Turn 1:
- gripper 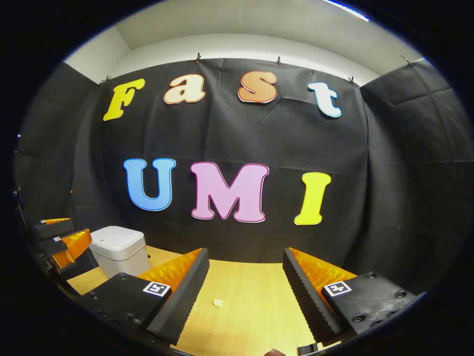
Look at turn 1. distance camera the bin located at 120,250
35.8 cm
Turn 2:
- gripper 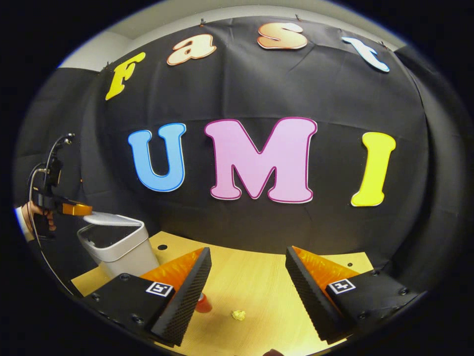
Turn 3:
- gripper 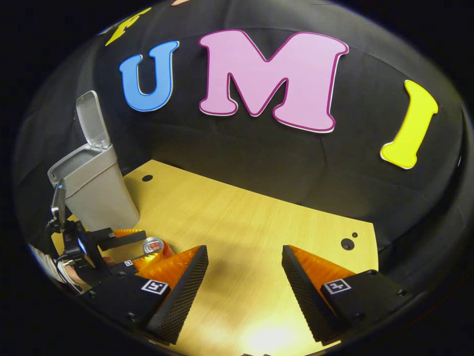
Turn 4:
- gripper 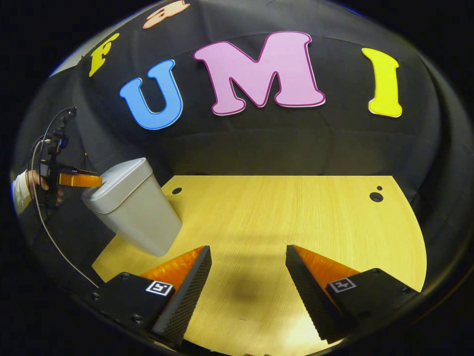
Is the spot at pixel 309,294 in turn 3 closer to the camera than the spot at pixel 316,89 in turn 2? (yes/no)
yes
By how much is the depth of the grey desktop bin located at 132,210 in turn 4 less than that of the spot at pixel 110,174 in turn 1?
39.0 cm
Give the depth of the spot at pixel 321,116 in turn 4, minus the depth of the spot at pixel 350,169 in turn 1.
-33.7 cm
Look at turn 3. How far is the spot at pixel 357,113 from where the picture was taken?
24.6 cm
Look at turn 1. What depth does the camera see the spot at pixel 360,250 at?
68.9 cm
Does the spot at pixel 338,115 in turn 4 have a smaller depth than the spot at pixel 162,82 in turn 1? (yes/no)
yes
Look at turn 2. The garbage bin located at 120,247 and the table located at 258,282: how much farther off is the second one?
16.7 cm
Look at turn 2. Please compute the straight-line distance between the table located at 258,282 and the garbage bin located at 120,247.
47.9 cm
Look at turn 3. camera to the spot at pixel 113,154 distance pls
32.0 cm
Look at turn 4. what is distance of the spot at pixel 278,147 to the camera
53.3 cm
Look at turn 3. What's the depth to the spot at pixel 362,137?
27.6 cm
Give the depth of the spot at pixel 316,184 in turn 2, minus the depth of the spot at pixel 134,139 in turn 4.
-21.0 cm
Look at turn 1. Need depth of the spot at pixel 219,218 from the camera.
76.4 cm
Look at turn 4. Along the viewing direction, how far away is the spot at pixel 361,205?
39.1 cm
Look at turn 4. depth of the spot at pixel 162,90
45.6 cm
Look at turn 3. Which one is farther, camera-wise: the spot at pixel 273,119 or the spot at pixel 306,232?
the spot at pixel 306,232
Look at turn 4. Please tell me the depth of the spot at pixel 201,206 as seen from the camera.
60.3 cm
